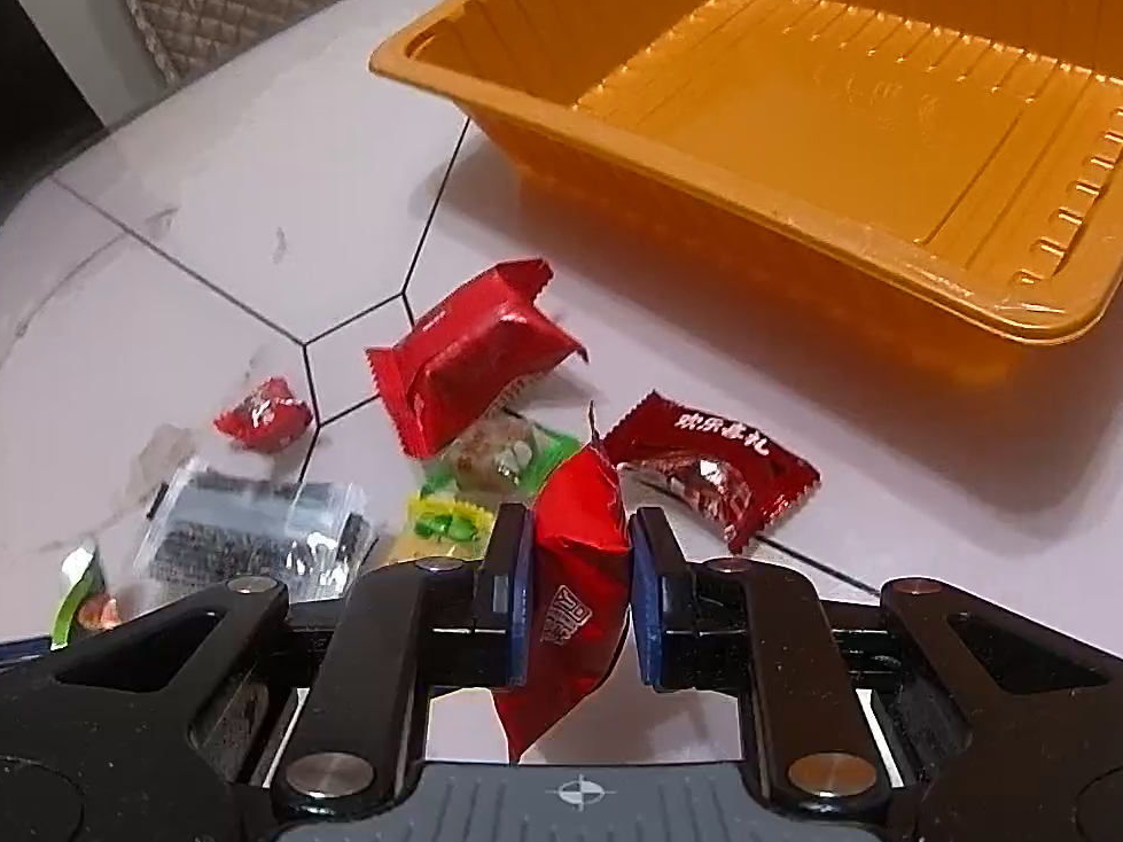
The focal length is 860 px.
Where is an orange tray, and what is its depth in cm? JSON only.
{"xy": [858, 85], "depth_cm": 32.5}
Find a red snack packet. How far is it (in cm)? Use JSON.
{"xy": [489, 338], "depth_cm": 25.1}
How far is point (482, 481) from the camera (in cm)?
23.9
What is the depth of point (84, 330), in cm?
39.2
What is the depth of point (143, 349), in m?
0.360
